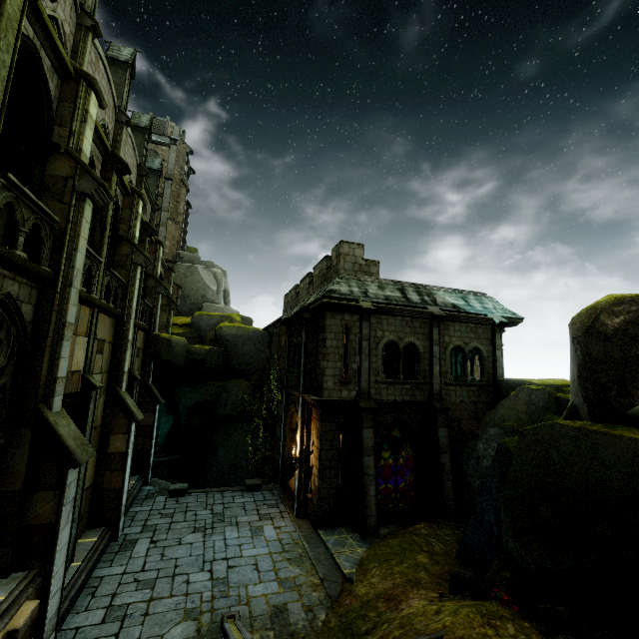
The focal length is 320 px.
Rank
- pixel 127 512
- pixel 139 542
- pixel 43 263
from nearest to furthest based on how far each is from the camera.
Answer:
pixel 43 263
pixel 139 542
pixel 127 512

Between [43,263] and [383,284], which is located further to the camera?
[383,284]

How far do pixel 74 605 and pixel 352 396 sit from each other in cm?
1087

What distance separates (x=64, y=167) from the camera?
7.99 m

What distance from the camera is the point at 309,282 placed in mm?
22203

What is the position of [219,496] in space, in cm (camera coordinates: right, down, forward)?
(-526, 928, 1673)

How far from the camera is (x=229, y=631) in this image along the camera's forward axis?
7.43 metres

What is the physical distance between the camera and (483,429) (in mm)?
13969

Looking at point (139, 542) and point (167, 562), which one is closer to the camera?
point (167, 562)

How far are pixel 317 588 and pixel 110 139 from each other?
82.1ft

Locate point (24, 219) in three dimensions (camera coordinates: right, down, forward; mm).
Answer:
(-6035, -2052, 6535)

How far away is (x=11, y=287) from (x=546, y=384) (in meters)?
19.0

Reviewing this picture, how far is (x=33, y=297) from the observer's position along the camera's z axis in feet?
23.6

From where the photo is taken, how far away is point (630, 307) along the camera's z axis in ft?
25.7

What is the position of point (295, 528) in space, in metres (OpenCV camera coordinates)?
(-1.05, 9.00, 13.75)

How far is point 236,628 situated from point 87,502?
7602 mm

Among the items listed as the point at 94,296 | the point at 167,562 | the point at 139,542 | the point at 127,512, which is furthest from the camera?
the point at 127,512

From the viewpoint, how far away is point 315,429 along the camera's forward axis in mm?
14500

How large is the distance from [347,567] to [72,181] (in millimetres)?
14079

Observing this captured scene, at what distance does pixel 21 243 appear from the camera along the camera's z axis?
6508mm

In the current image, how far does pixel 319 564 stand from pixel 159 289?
646 inches

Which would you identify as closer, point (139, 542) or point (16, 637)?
point (16, 637)

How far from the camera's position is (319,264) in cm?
1988
